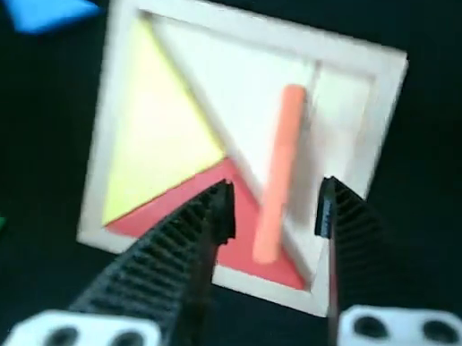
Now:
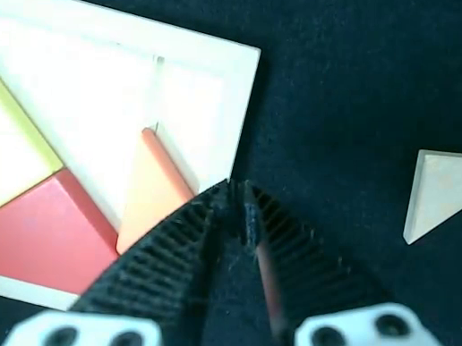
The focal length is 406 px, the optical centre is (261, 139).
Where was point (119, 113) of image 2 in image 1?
[277, 109]
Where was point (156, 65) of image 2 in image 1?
[314, 68]
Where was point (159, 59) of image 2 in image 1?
[317, 62]
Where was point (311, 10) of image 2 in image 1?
[454, 19]
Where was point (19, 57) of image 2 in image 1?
[198, 61]
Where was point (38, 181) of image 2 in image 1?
[204, 167]
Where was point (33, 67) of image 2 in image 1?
[209, 69]
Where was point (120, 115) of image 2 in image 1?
[278, 111]
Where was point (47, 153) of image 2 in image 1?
[212, 143]
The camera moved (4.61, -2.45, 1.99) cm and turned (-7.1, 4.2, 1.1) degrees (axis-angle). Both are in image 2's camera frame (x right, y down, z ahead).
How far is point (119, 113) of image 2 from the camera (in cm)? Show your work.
In image 1: (277, 109)
Lens distortion: small
Without the rotation = (277, 109) rotated by (7.1, -4.2, -1.1) degrees = (246, 58)
Parallax in x = 246 - 119 = 127 px
Pixels from centre = 246 - 261 = -15 px
Depth = (focal length × move right - pixels from centre × move ahead) / parallax = (406 × 4.61 - (-15) × 1.99) / 127 = (1871.66 - (-29.85)) / 127 = 1901.51 / 127 = 15.0 cm
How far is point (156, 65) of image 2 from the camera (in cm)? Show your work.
In image 1: (314, 68)
Lens distortion: small
Without the rotation = (314, 68) rotated by (7.1, -4.2, -1.1) degrees = (283, 15)
Parallax in x = 283 - 156 = 127 px
Pixels from centre = 283 - 261 = 22 px
Depth = (focal length × move right - pixels from centre × move ahead) / parallax = (406 × 4.61 - 22 × 1.99) / 127 = (1871.66 - 43.78) / 127 = 1827.88 / 127 = 14.4 cm
